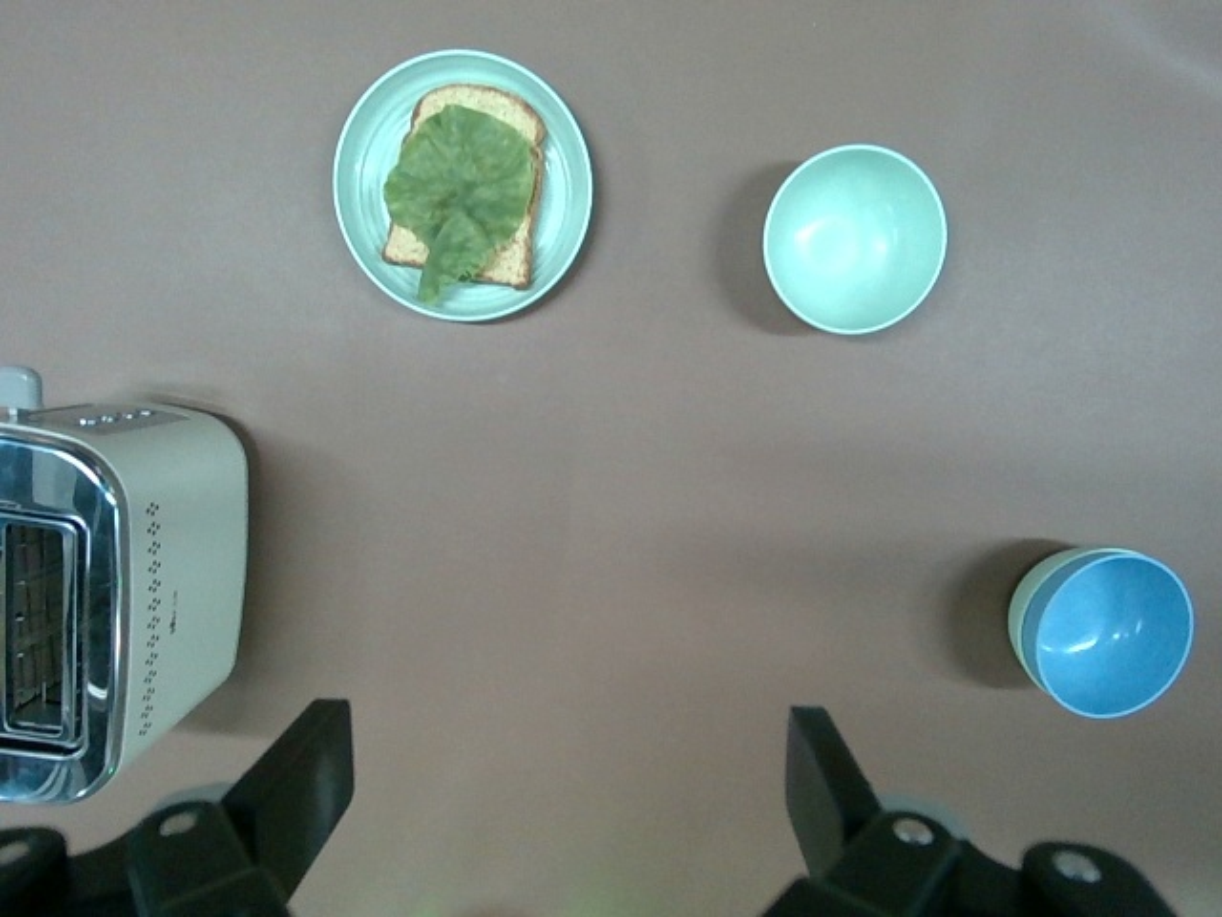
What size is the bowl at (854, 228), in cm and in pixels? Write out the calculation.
Actual size ≈ 13.6 cm
Edge pixels: (855, 146), (855, 333)
Apparent size = 333 - 146 = 187 px
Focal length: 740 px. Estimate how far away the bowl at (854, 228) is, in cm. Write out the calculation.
Depth = focal length · actual size / apparent size = 740 · 13.6 / 187 = 53.8 cm
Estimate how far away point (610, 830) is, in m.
0.681
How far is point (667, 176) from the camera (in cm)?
58.8
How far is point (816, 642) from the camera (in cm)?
65.1
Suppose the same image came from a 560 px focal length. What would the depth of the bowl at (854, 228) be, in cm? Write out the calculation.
Depth = focal length · actual size / apparent size = 560 · 13.6 / 187 = 40.7 cm
